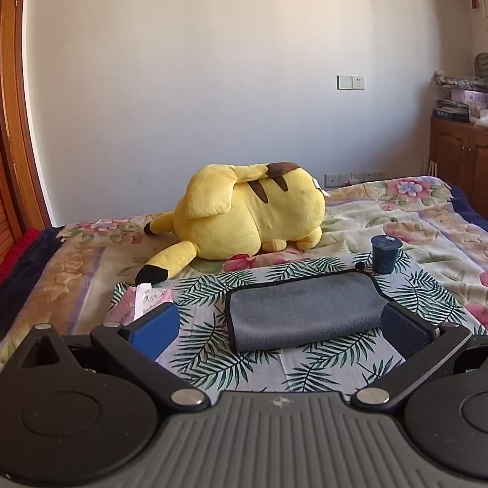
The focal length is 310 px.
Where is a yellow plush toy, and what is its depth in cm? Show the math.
Position in the image: (246, 214)
Opposite edges: (214, 164), (234, 257)
Size in pixels = sqrt((234 - 214)**2 + (257 - 164)**2) = 95 px
Actual size ~ 23.0 cm
Distance = focal length * actual size / size in pixels = 310 * 23.0 / 95 = 75.1 cm
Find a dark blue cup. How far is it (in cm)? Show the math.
Position in the image: (385, 254)
Opposite edges: (386, 236), (386, 274)
Size in pixels = 274 - 236 = 38 px
Actual size ~ 8.2 cm
Distance = focal length * actual size / size in pixels = 310 * 8.2 / 38 = 66.9 cm
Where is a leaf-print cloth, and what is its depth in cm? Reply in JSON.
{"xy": [212, 345], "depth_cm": 47.2}
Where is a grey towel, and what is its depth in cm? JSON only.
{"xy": [304, 308], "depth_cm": 53.8}
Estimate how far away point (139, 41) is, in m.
1.305
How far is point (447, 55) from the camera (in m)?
1.608
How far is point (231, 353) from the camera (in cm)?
45.6
